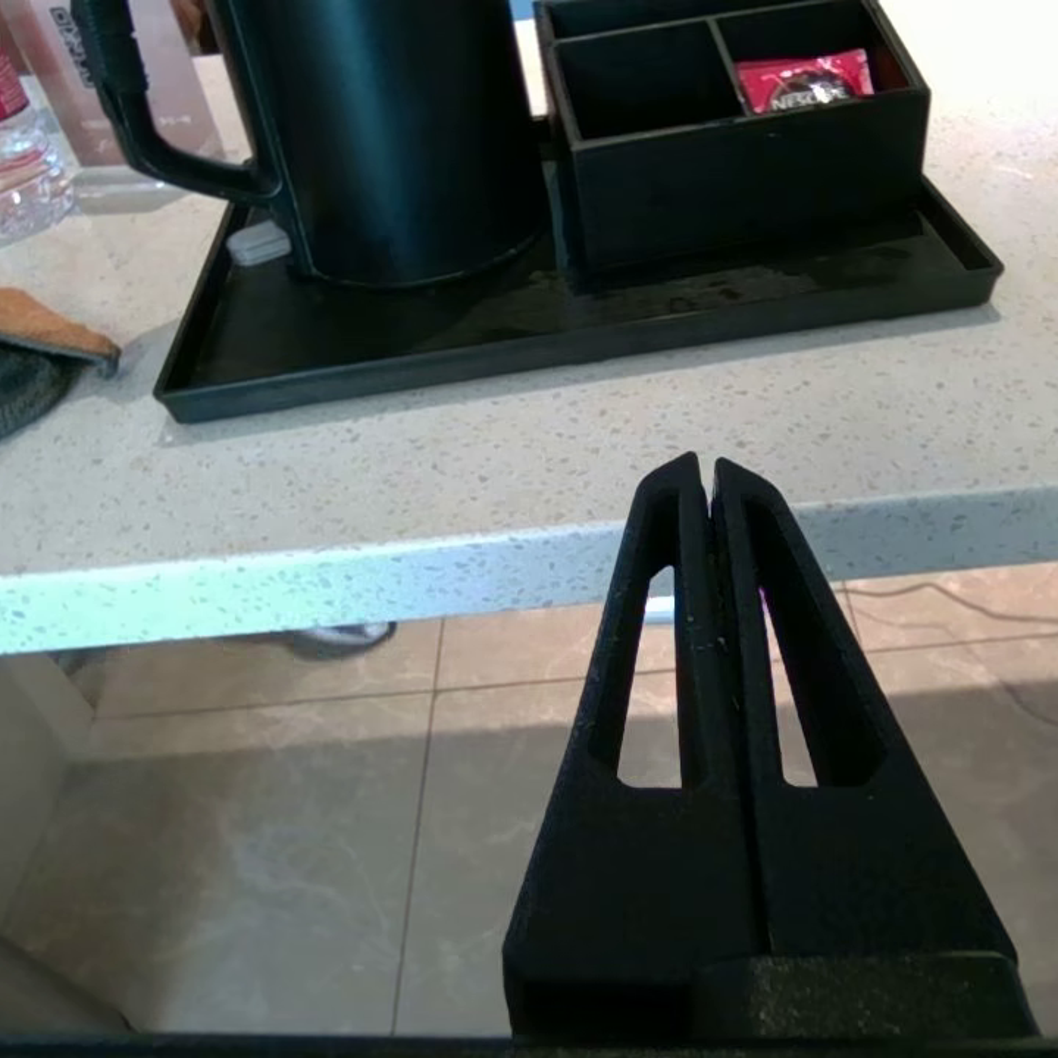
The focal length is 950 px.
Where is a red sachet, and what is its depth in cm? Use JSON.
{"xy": [816, 78], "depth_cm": 47.4}
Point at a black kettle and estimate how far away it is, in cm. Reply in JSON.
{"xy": [391, 171], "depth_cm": 42.2}
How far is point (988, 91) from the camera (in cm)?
57.3
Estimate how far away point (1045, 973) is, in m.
1.03
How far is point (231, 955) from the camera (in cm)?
113.4
